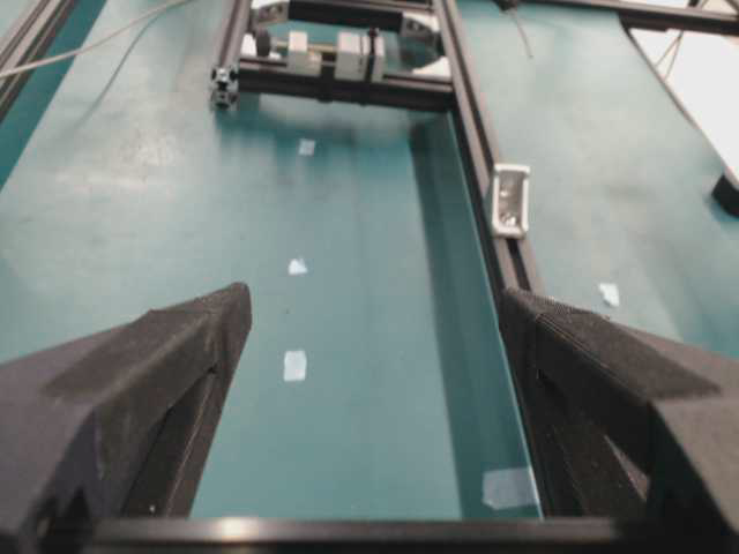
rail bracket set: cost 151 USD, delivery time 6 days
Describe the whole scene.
Two dark gripper fingers frame a view of a blue-green surface dotted with a few small pale patches. A frame of dark metal rails crosses the surface, with light-coloured hardware mounted on the rail at the far end. A silvery bracket-like piece sits on the long rail to the right.

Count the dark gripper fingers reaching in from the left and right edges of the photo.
There are two dark gripper fingers.

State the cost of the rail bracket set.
The rail bracket set costs 151 USD.

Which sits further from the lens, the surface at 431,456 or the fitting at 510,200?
The fitting at 510,200.

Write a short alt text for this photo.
A gripper's view of a blue-green work surface with dark metal rails and small pale patches.

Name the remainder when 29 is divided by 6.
Five

